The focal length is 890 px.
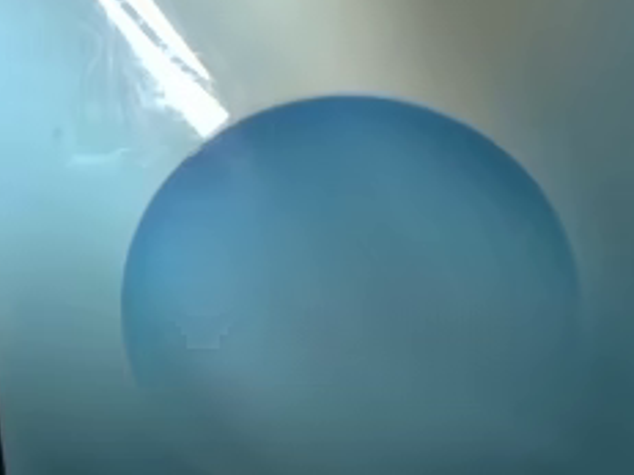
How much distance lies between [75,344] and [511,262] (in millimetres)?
40

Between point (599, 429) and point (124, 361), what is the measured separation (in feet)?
0.148

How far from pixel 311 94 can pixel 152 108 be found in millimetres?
13

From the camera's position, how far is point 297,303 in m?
0.081

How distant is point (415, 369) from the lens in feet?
0.270

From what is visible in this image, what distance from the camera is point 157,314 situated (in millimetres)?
82

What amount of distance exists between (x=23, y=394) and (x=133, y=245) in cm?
1.8

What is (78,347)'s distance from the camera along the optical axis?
83 millimetres

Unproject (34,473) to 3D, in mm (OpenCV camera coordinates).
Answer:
(-27, 23, 86)

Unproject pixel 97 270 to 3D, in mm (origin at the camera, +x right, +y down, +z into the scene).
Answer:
(-20, 3, 80)

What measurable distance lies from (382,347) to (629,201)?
25 mm

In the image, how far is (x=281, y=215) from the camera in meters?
0.079

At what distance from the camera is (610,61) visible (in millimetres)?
73

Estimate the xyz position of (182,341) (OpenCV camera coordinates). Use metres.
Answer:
(-0.012, 0.010, 0.083)

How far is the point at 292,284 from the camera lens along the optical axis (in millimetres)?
81

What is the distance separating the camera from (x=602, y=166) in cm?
7.6

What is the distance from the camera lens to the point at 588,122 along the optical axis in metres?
0.075
